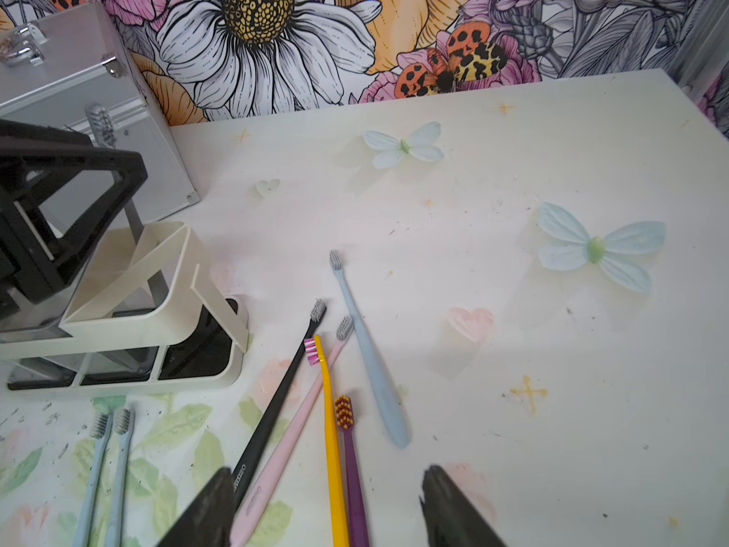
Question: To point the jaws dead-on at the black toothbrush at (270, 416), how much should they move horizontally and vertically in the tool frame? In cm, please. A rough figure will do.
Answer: It's 5 cm to the left and 11 cm down in the gripper's frame.

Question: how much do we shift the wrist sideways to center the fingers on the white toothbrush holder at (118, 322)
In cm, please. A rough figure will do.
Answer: Probably 13 cm to the left.

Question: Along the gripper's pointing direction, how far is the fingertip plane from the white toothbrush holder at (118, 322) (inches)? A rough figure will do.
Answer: It's 4 in.

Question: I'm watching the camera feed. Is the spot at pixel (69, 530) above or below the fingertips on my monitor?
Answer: The spot at pixel (69, 530) appears below the fingertips in the camera image.

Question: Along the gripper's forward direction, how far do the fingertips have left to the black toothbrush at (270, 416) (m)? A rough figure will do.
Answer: 0.13 m forward.

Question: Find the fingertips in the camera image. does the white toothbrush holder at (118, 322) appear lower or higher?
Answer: The white toothbrush holder at (118, 322) is higher in the camera image.

